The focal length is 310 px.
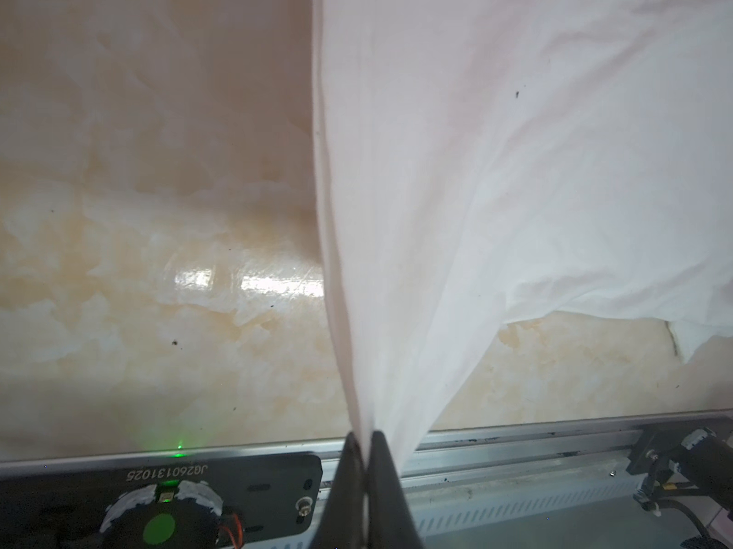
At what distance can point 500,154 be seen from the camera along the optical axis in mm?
184

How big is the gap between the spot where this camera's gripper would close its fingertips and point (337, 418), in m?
0.142

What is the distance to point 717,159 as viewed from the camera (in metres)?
0.249

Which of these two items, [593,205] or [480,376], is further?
[480,376]

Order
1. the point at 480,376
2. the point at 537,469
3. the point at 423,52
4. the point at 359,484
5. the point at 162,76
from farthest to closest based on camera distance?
the point at 537,469 > the point at 480,376 > the point at 423,52 > the point at 162,76 > the point at 359,484

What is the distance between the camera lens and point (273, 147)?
5.98 inches

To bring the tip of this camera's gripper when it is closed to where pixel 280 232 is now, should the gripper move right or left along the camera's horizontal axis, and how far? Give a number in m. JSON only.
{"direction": "left", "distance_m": 0.046}

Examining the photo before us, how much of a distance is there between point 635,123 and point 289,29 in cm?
23.2

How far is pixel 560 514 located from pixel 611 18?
0.482 m

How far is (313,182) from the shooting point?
0.163 m

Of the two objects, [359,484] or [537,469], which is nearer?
[359,484]

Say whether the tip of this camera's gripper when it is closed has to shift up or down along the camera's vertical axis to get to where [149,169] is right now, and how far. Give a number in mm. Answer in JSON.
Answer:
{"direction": "up", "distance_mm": 95}

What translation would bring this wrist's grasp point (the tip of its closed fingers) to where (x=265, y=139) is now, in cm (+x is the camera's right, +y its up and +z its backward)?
(-4.8, 11.2, -5.6)

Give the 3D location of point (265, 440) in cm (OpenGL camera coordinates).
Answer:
(-7.0, -10.9, -21.5)

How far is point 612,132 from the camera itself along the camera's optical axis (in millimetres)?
208

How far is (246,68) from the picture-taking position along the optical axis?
0.138m

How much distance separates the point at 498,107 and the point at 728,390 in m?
0.538

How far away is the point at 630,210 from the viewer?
0.781 ft

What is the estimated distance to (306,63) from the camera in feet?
0.470

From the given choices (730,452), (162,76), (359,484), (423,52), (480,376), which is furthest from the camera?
(730,452)

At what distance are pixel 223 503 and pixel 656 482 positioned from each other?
1.745 ft

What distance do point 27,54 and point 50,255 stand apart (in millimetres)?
76

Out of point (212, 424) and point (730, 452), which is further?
point (730, 452)

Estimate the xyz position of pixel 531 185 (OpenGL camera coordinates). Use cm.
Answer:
(10.7, 5.4, -19.9)

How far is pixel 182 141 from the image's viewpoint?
140 mm

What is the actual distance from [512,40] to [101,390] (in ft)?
0.933

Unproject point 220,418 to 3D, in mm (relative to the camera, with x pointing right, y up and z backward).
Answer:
(-94, -87, -198)
